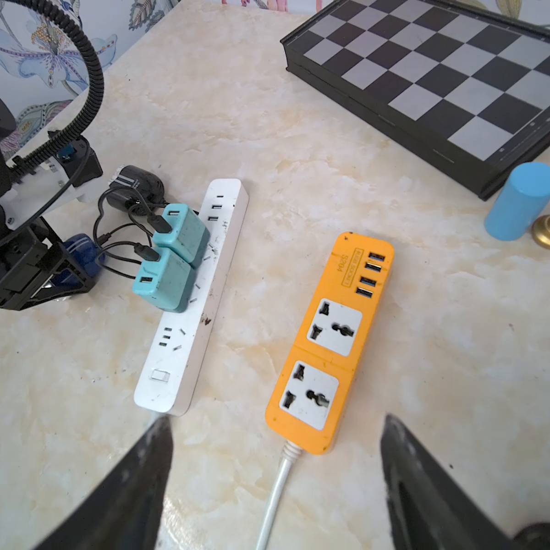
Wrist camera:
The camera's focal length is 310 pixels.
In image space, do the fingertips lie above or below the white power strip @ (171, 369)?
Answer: below
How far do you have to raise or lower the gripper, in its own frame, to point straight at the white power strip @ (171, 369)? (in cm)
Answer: down: 10.2
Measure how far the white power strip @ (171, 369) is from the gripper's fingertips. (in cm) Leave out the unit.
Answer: 18.9
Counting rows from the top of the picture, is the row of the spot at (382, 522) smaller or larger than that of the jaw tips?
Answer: larger
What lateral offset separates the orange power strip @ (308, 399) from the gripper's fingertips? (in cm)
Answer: right: 2.2
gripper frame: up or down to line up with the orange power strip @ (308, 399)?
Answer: down
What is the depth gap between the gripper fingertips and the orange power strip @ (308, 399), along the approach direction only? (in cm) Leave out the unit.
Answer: 9.2
